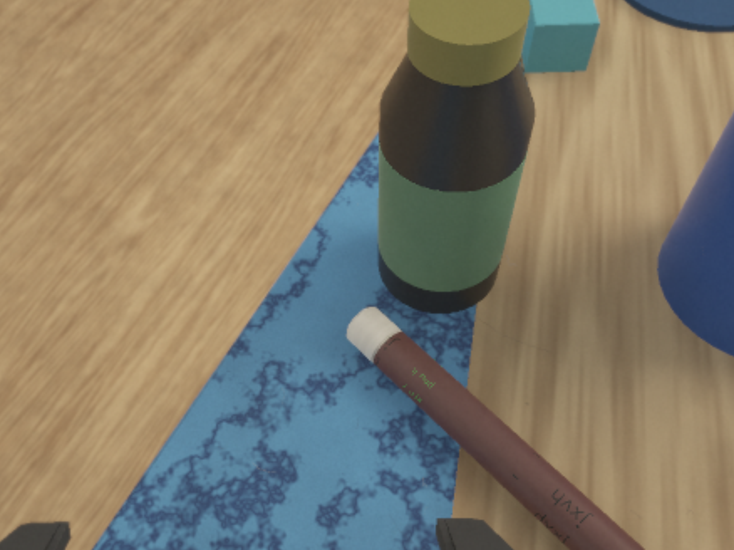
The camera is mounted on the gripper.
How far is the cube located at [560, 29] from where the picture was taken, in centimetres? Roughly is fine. I'd estimate 32 centimetres.
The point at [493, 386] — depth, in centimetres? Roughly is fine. Its depth is about 26 centimetres.
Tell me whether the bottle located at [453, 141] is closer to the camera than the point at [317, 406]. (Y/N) Y
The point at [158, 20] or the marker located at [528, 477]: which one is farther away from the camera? The point at [158, 20] is deeper.
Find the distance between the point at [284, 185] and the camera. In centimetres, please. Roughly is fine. 152 centimetres.
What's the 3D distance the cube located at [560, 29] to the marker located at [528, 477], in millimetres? roughly 191 millimetres
